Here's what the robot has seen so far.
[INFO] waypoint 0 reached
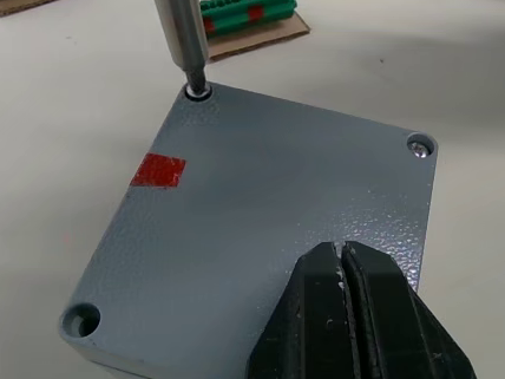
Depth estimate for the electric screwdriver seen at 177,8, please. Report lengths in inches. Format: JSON {"value_in": 4.0}
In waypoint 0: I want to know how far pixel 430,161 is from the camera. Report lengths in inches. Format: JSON {"value_in": 4.4}
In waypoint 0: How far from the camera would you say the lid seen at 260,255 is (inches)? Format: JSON {"value_in": 3.9}
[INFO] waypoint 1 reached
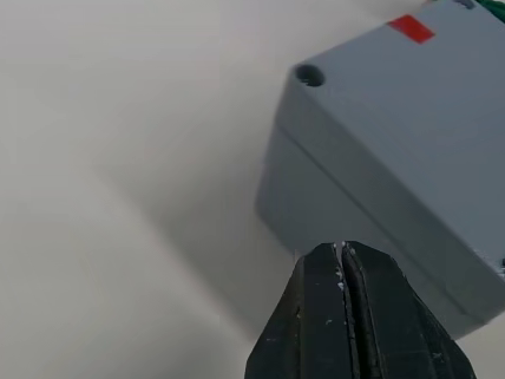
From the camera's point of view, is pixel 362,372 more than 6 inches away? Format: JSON {"value": false}
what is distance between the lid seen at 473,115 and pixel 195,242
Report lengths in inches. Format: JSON {"value_in": 3.5}
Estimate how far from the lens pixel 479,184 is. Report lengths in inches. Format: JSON {"value_in": 4.0}
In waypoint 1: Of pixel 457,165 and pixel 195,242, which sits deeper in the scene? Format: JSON {"value": "pixel 195,242"}
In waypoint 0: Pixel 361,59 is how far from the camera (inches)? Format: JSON {"value_in": 8.6}
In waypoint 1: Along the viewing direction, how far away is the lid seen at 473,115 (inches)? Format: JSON {"value_in": 4.4}
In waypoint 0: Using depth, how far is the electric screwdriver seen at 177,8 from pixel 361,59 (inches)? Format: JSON {"value_in": 5.4}
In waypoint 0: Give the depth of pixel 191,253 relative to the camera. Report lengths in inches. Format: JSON {"value_in": 3.9}
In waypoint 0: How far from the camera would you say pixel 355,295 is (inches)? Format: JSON {"value_in": 3.2}
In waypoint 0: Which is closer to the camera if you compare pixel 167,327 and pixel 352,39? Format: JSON {"value": "pixel 167,327"}
